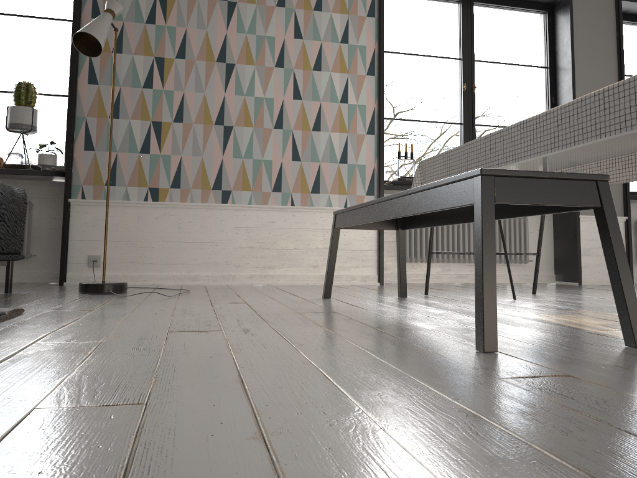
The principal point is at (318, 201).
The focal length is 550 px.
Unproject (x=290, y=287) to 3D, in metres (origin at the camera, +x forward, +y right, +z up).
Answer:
(3.84, -0.19, -0.60)

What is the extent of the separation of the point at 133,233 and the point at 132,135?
27.8 inches

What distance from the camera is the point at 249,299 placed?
108 inches

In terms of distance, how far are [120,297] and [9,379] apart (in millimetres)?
1927

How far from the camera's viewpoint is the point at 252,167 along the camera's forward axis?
13.7ft

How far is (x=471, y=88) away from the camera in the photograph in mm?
4886

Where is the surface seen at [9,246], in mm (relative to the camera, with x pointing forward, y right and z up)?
(2747, -1542, -223)

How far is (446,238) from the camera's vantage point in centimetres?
475

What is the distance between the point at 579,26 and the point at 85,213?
446 centimetres

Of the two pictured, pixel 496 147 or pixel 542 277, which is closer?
pixel 496 147

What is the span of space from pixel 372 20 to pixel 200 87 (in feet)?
4.98

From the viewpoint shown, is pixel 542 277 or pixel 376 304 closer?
pixel 376 304

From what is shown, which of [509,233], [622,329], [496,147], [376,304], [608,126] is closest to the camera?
[622,329]

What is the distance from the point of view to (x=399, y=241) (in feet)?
9.69

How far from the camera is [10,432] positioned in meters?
0.70

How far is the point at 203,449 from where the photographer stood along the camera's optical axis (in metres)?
0.65

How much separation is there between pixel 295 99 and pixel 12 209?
7.33 feet

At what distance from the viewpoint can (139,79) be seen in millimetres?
4055

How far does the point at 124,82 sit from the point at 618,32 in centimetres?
433

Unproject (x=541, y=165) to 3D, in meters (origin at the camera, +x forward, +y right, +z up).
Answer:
(3.09, 1.25, 0.20)

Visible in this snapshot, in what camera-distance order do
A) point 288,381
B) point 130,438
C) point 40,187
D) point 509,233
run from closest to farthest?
point 130,438, point 288,381, point 40,187, point 509,233

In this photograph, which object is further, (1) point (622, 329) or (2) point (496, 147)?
(2) point (496, 147)

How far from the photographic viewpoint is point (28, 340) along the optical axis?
1.39 m
